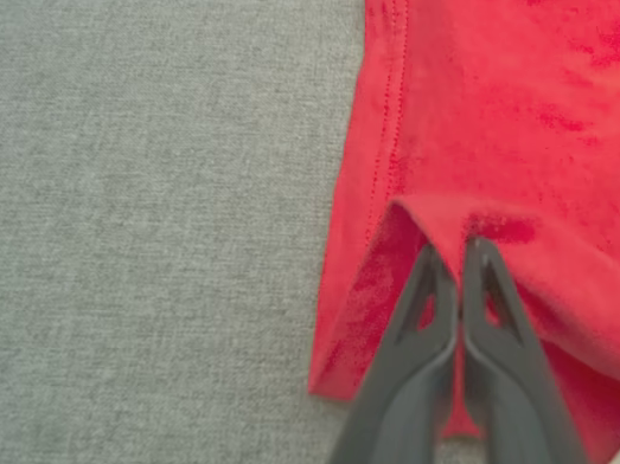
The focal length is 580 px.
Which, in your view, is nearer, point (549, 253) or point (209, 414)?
point (549, 253)

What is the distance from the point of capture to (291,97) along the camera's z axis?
20.3cm

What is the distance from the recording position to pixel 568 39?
18.8 centimetres

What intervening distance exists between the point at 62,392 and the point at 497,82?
0.499 feet

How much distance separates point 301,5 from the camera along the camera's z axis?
228 mm

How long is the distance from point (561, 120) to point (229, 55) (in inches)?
4.70

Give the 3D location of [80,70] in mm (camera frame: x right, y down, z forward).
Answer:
(-79, -57, 223)

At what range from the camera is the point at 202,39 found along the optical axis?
223 millimetres

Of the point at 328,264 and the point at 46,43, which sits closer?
the point at 328,264

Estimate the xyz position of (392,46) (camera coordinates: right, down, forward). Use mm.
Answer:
(29, -65, 201)

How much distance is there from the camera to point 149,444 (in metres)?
0.153

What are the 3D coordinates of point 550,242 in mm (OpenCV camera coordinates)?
(48, 2, 110)

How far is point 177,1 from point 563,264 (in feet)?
0.623

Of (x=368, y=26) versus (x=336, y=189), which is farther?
(x=368, y=26)

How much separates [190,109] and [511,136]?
0.107 m

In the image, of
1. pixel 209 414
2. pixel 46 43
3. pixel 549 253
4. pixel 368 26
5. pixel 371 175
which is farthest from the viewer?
pixel 46 43

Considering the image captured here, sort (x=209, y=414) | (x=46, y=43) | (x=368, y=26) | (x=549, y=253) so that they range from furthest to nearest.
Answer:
(x=46, y=43)
(x=368, y=26)
(x=209, y=414)
(x=549, y=253)

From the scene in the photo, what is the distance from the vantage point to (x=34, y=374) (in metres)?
0.166

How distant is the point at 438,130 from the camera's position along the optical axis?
17.6cm

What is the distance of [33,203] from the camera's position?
194 mm

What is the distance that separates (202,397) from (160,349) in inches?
0.70

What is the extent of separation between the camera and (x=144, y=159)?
0.197 meters
